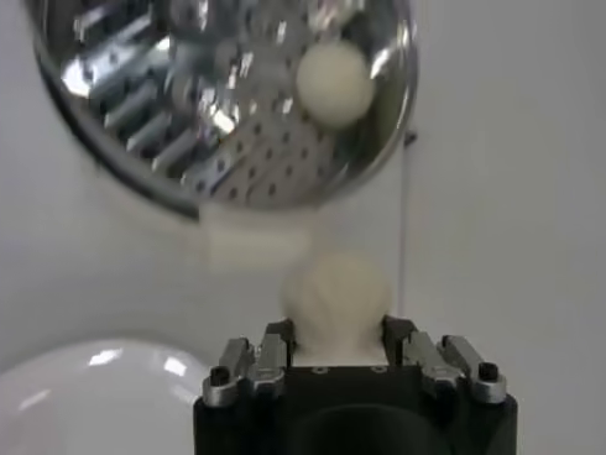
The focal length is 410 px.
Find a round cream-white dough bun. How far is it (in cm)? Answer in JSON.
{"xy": [335, 85], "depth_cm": 35.6}
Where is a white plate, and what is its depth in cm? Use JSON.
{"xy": [99, 398], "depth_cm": 40.4}
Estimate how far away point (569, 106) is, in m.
0.800
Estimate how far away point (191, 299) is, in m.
0.461
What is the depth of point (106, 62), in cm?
31.2
